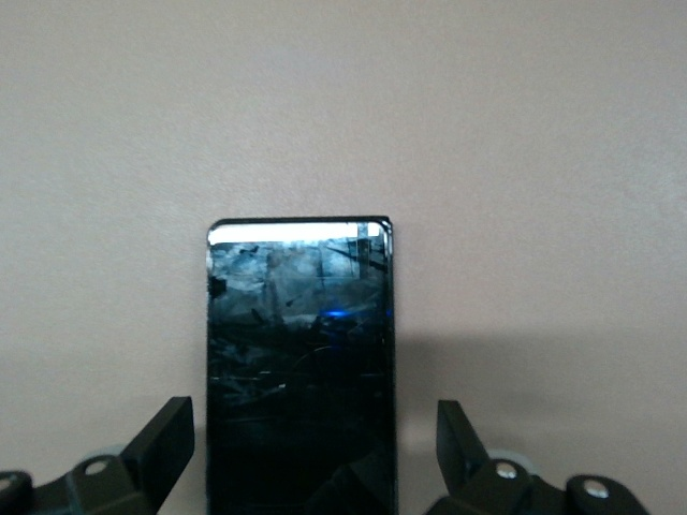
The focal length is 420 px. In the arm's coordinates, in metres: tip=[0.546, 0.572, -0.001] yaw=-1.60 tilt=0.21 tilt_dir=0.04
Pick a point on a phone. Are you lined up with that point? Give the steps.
Phone: at (302, 401)
Going straight down, the gripper lands at: (318, 410)
Gap right in the image ≈ -0.005 m
Gap up in the image ≈ 0.006 m
Image right, in the arm's axes = (cos(yaw), sin(yaw)) = (cos(-1.60), sin(-1.60)) = (-0.029, -1.000)
Image up, in the arm's axes = (-sin(yaw), cos(yaw)) = (1.000, -0.029)
Move = gap right × image right + gap up × image up = -0.005 × (-0.029, -1.000) + 0.006 × (1.000, -0.029) = (0.006, 0.005) m
Target = tip + move = (0.546, 0.572) + (0.006, 0.005) = (0.552, 0.577) m
Distance to move = √(0.006² + 0.005²) = 0.008 m
Lined up (within 0.02 m)? 0.008 < 0.02, so yes
